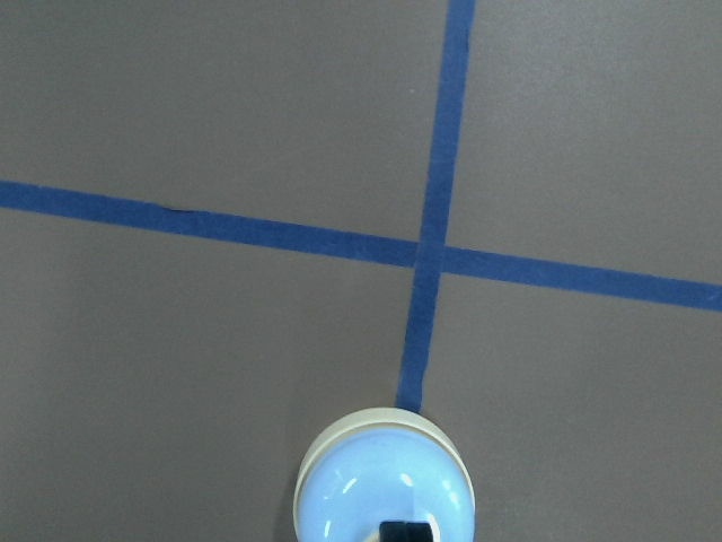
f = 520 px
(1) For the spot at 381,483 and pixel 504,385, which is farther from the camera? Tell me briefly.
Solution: That would be pixel 504,385.
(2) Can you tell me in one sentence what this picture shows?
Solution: A grey surface is marked with two crossing strips of blue tape, and a shiny light-blue round object with a cream rim is partly visible at the bottom edge.
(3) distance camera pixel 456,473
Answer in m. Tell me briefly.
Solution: I'd estimate 0.177 metres.
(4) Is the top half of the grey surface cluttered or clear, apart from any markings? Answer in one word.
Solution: Clear
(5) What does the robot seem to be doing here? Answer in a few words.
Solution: Approaching a round object
